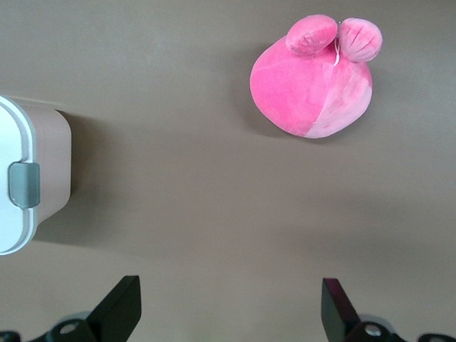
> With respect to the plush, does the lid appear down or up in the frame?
Down
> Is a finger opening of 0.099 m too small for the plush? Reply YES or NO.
YES
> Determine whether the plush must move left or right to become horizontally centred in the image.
Left
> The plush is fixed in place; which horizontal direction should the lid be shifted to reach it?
Right
